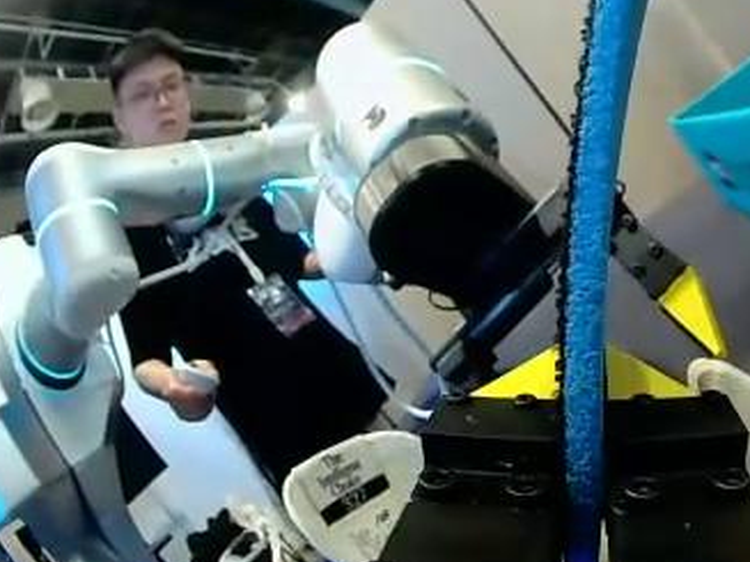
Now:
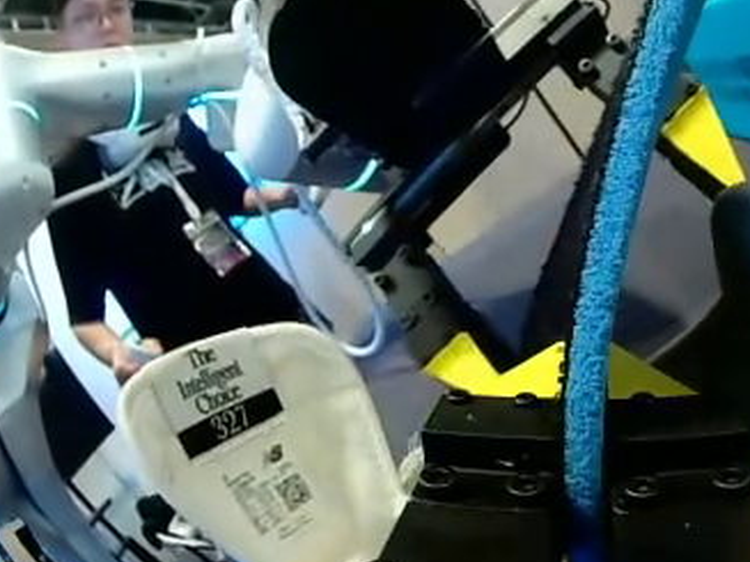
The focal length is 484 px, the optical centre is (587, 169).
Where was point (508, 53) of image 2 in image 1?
[547, 231]
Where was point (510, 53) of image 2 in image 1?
[549, 232]
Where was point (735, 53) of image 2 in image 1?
[748, 159]
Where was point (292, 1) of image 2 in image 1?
[381, 213]
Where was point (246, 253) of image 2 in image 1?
[311, 316]
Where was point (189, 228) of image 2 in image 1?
[254, 292]
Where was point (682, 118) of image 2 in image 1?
[673, 292]
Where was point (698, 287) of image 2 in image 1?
hidden
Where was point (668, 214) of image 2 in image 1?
hidden
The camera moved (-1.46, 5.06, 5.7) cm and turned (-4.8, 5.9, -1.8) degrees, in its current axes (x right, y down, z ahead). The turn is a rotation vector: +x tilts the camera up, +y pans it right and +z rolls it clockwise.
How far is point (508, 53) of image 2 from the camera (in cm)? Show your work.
In image 1: (547, 231)
Lens distortion: small
With the camera's turn undone = (547, 231) rotated by (4.8, -5.9, 1.8) degrees = (495, 189)
Shift in y = 189 - 53 = 136 px
Pixels from centre = 189 - 169 = 20 px
Depth = (focal length · move down - pixels from centre · move ahead) / shift = (484 · 5.06 - 20 · 5.7) / 136 = (2449.04 - 114) / 136 = 2335.04 / 136 = 17.2 cm
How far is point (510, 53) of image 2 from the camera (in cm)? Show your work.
In image 1: (549, 232)
Lens distortion: small
With the camera's turn undone = (549, 232) rotated by (4.8, -5.9, 1.8) degrees = (497, 190)
Shift in y = 190 - 53 = 137 px
Pixels from centre = 190 - 169 = 21 px
Depth = (focal length · move down - pixels from centre · move ahead) / shift = (484 · 5.06 - 21 · 5.7) / 137 = (2449.04 - 119.7) / 137 = 2329.34 / 137 = 17.0 cm
